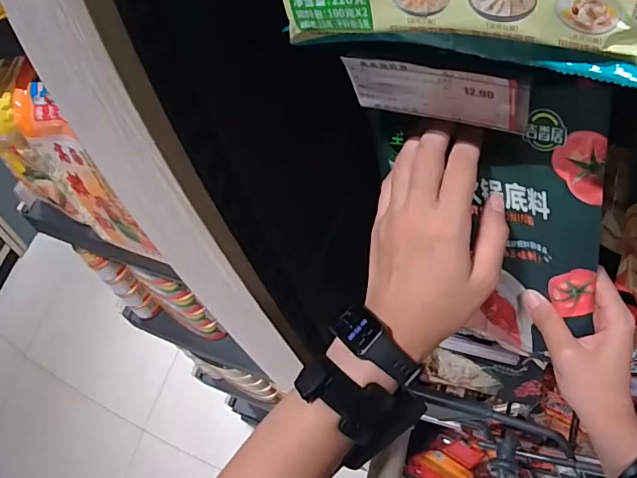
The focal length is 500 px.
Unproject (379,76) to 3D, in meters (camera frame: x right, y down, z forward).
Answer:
(0.029, -0.089, 0.267)

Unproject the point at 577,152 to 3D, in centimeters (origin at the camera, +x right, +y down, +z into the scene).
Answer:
(14.1, -5.2, 25.1)

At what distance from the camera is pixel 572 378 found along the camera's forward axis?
0.299m

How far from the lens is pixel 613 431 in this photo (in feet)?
0.916

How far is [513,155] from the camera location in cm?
28.2

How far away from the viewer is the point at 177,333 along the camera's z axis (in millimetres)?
837

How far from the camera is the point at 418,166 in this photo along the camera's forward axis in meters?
0.287

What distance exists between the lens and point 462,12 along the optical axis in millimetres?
173

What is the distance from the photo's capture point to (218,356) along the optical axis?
2.660ft

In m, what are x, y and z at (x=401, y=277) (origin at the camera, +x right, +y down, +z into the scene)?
(0.049, 0.023, 0.291)

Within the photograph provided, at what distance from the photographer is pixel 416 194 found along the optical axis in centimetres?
28.9

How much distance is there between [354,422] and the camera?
0.897ft
